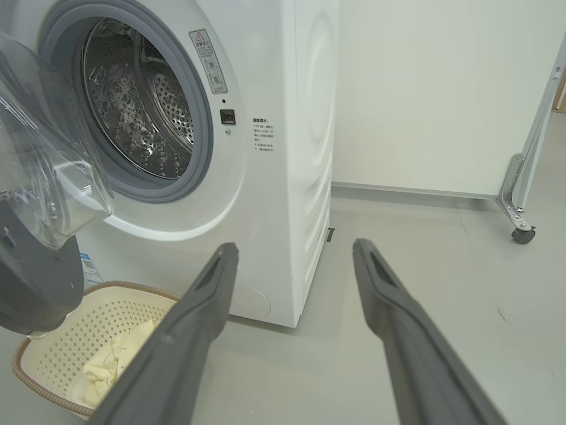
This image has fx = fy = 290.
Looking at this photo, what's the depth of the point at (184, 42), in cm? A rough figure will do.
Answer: The depth is 39 cm.
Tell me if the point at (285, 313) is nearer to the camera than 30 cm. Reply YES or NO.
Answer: NO
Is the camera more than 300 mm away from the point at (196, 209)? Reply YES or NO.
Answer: YES
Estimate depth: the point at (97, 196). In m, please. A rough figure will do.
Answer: Approximately 0.38 m.
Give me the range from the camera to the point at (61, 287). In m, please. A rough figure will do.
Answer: It's 0.32 m away.
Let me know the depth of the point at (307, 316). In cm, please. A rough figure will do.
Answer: I'd say 68 cm.
